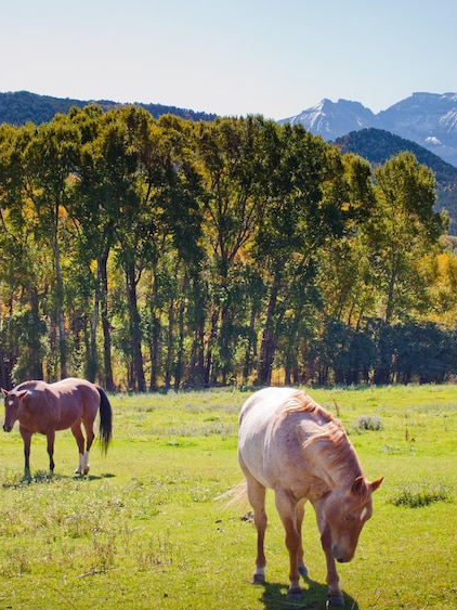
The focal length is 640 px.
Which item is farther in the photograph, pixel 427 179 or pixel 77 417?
pixel 427 179

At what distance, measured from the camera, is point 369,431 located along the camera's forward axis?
25318 millimetres

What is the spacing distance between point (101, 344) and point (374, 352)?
22.8 m

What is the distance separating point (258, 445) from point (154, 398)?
3156 centimetres

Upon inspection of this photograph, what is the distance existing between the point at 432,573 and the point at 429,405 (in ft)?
82.6

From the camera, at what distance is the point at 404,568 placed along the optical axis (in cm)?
942

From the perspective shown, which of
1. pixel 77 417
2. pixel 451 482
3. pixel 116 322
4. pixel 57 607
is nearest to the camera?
pixel 57 607

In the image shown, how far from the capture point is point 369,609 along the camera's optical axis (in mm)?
8073

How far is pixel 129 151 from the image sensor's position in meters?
45.5

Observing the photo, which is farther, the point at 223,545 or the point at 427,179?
the point at 427,179

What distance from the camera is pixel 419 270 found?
57.3 metres

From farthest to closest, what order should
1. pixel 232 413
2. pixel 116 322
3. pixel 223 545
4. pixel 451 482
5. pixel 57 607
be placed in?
pixel 116 322
pixel 232 413
pixel 451 482
pixel 223 545
pixel 57 607

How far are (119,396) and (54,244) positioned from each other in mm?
12773

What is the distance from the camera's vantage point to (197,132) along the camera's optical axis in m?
48.5

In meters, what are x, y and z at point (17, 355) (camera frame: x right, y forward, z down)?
(-17.10, 52.11, 4.13)

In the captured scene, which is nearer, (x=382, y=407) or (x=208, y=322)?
(x=382, y=407)

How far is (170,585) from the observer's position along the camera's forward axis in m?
9.06

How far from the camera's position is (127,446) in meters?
23.4

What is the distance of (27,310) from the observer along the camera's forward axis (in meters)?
47.8

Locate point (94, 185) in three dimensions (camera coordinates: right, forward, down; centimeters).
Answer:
(-941, 4520, -838)

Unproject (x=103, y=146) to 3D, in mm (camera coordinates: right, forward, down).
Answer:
(-8766, 45012, -11082)

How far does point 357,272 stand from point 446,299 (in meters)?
11.7

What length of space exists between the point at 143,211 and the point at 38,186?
7733mm
